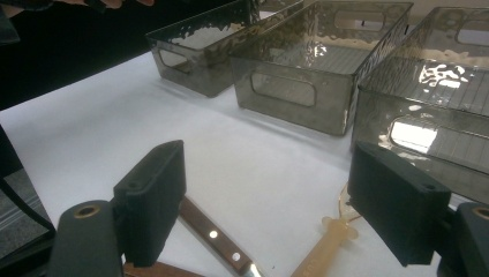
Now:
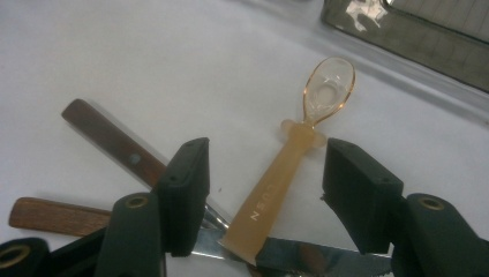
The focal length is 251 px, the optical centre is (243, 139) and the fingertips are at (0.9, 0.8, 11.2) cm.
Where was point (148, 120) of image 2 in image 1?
[223, 211]
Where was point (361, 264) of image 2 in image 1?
out of view
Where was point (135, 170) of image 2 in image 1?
[211, 243]
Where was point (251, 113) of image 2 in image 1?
[299, 211]
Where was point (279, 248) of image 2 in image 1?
out of view
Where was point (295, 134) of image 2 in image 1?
[332, 227]
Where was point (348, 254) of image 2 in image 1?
out of view
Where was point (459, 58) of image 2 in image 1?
[465, 181]
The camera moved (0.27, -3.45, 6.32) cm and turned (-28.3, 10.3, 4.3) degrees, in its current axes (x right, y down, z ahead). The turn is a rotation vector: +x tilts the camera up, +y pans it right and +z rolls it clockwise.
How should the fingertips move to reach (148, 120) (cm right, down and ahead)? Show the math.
Same point in image 1: (223, 211)
Lens distortion: small
Without the rotation = (223, 211) rotated by (28.3, -10.3, -4.3) degrees = (177, 87)
Parallax in y = 87 - 120 = -33 px
Pixels from centre = 87 - 139 = -52 px
Depth = (focal length * move down - pixels from centre * move ahead) / parallax = (251 * (-3.45) - (-52) * 6.32) / (-33) = (-865.95 - (-328.64)) / (-33) = -537.31 / (-33) = 16.3 cm
Right of the camera = (x - centre x) * depth / focal length = (148 - 243) * 16.3 / 251 = -6.2 cm
Down from the camera = (y - centre y) * depth / focal length = (120 - 139) * 16.3 / 251 = -1.2 cm
Offset = (right, down, depth) - fingertips = (-6.2, -1.2, 16.3) - (0.9, 0.8, 11.2) = (-7.1, -2.0, 5.1) cm
Between the fingers? no
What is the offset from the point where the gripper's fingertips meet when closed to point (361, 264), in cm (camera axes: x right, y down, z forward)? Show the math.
Same point in image 1: out of view, so can't triangulate
Depth by eye: about 11.9 cm
Right of the camera = (x - centre x) * depth / focal length = (361 - 243) * 11.9 / 251 = 5.6 cm
Down from the camera = (y - centre y) * depth / focal length = (264 - 139) * 11.9 / 251 = 5.9 cm
Offset = (right, down, depth) - fingertips = (5.6, 5.9, 11.9) - (0.9, 0.8, 11.2) = (4.7, 5.1, 0.7) cm
Between the fingers? no
